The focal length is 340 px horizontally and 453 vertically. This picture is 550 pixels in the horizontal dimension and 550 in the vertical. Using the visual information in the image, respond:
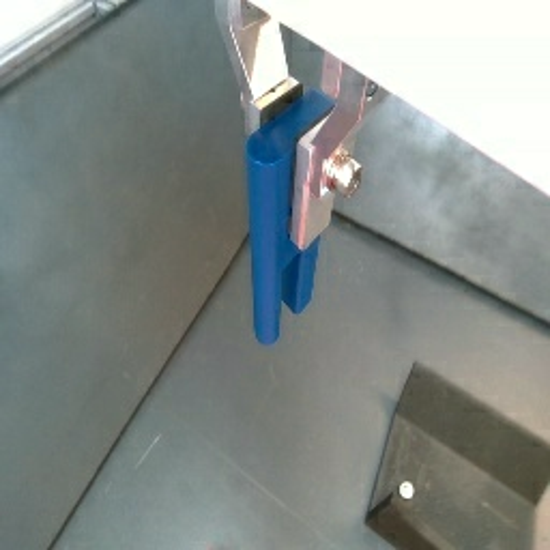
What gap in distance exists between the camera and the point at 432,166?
14.73 inches

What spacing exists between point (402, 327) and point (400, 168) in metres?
0.138

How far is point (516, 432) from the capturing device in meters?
0.272

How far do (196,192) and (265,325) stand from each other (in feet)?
0.685

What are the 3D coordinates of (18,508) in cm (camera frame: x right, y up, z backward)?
(-18.8, -13.0, -25.0)

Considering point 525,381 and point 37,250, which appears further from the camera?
point 525,381

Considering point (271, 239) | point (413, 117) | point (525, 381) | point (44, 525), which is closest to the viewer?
point (271, 239)

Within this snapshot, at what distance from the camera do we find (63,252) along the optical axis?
0.907 ft

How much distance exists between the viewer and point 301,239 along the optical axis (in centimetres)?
14.2

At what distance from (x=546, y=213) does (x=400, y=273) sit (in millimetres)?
146

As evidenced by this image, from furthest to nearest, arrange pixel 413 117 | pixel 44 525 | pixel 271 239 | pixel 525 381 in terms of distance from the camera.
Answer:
1. pixel 413 117
2. pixel 525 381
3. pixel 44 525
4. pixel 271 239

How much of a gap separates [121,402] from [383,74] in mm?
300

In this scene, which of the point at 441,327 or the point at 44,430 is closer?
the point at 44,430

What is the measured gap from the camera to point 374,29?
0.075 m

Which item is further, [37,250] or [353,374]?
[353,374]

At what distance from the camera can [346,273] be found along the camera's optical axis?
38.7 cm

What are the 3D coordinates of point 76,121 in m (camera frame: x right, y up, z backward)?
(-0.166, 0.101, -0.287)

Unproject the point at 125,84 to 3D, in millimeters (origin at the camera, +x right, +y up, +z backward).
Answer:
(-135, 136, -315)

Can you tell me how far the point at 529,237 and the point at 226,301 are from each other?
0.322 m

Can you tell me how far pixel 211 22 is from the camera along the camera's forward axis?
38.0cm

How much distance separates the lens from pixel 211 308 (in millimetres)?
367

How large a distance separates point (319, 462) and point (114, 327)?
0.665 ft

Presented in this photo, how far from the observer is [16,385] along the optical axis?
0.827 ft
